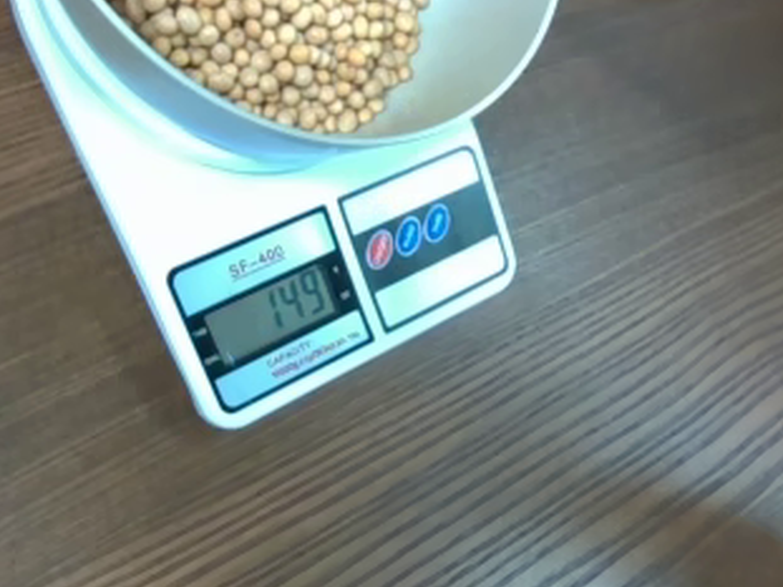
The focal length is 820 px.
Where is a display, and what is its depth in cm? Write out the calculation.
Position in the image: (290, 306)
Edges: (214, 342), (328, 288)
Apparent span = √((328 - 214)² + (342 - 288)²) = 126 px
Real span ≈ 4.8 cm
Depth = focal length × real span / apparent span = 820 × 4.8 / 126 = 31.2 cm
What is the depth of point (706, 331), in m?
0.417
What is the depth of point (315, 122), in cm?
26.9
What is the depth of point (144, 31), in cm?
24.3
